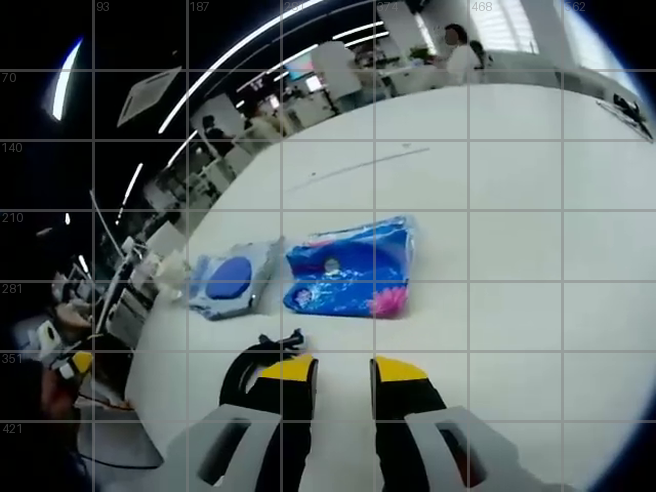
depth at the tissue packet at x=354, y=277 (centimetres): 20.7
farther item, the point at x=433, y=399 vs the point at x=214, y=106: point at x=214, y=106
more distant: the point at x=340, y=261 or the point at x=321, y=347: point at x=340, y=261
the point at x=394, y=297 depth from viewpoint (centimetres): 17.2
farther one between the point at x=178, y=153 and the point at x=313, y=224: point at x=178, y=153
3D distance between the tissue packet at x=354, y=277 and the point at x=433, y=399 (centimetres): 14.8
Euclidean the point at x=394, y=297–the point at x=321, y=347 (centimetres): 7.7
